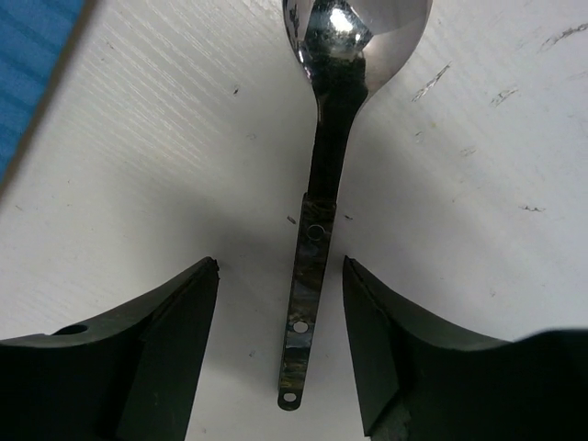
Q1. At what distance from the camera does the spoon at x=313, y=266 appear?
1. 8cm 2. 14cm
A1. 2

